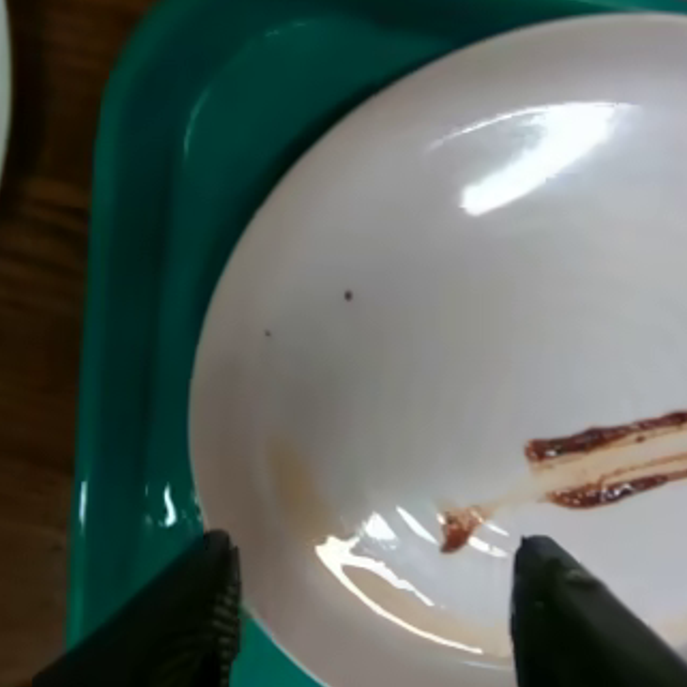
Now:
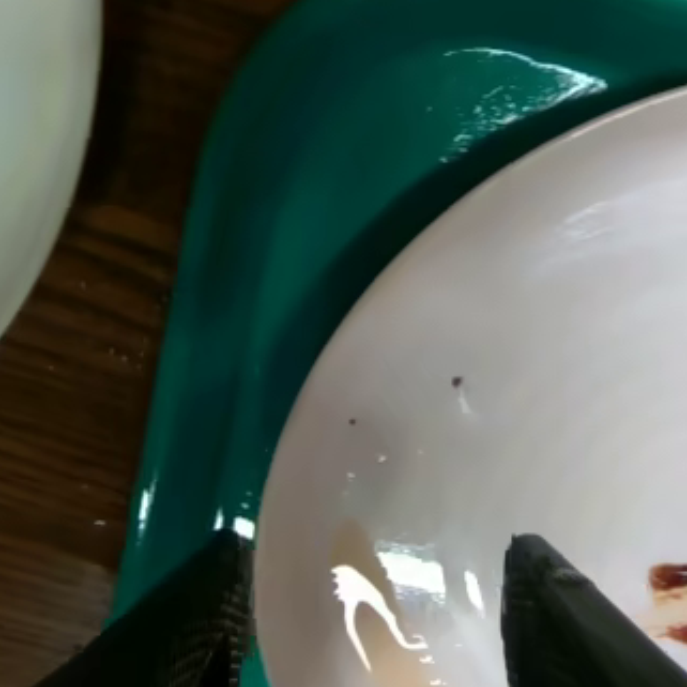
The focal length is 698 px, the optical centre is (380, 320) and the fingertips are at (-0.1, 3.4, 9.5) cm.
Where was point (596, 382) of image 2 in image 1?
[463, 288]
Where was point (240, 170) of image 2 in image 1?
[133, 138]
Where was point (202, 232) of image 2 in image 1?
[107, 191]
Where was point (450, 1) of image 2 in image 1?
out of view
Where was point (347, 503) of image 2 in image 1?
[270, 411]
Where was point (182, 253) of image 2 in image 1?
[93, 209]
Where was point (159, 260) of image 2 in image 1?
[83, 217]
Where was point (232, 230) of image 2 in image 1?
[134, 186]
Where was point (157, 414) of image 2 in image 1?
[92, 339]
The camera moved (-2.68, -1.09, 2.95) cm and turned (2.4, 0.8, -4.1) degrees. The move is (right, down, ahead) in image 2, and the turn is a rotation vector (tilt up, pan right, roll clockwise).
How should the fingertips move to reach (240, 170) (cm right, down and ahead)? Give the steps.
Match in image 1: (133, 138)
Lens distortion: small
Corrected for the turn = (133, 138) rotated by (-2.4, -0.8, 4.1) degrees = (137, 151)
Parallax in x = 137 - 240 = -103 px
Pixels from centre = 137 - 380 = -243 px
Depth = (focal length * move right - pixels from centre * move ahead) / parallax = (698 * (-2.68) - (-243) * 2.95) / (-103) = (-1870.64 - (-716.85)) / (-103) = -1153.79 / (-103) = 11.2 cm
Right of the camera = (x - centre x) * depth / focal length = (240 - 380) * 11.2 / 698 = -2.2 cm
Down from the camera = (y - centre y) * depth / focal length = (170 - 320) * 11.2 / 698 = -2.4 cm
From the fingertips = (right, down, depth) - fingertips = (-2.2, -2.4, 11.2) - (-0.1, 3.4, 9.5) = (-2.1, -5.8, 1.7) cm
Between the fingers? no
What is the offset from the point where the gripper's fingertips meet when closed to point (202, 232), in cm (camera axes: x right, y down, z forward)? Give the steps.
Match in image 1: (107, 191)
Lens distortion: small
Corrected for the turn = (107, 191) rotated by (-2.4, -0.8, 4.1) degrees = (107, 201)
Parallax in x = 107 - 202 = -95 px
Pixels from centre = 107 - 380 = -273 px
Depth = (focal length * move right - pixels from centre * move ahead) / parallax = (698 * (-2.68) - (-273) * 2.95) / (-95) = (-1870.64 - (-805.35)) / (-95) = -1065.29 / (-95) = 11.2 cm
Right of the camera = (x - centre x) * depth / focal length = (202 - 380) * 11.2 / 698 = -2.9 cm
Down from the camera = (y - centre y) * depth / focal length = (232 - 320) * 11.2 / 698 = -1.4 cm
From the fingertips = (right, down, depth) - fingertips = (-2.9, -1.4, 11.2) - (-0.1, 3.4, 9.5) = (-2.8, -4.8, 1.7) cm
Between the fingers? no
